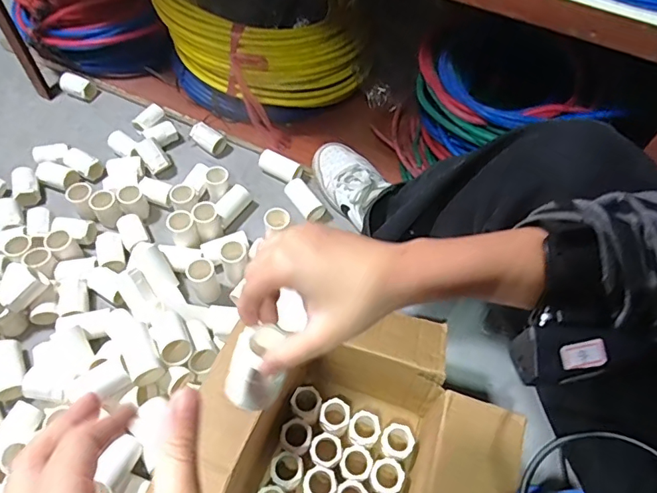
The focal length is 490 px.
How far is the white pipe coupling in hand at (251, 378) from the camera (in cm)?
33.0
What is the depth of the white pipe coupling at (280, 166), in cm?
83.3
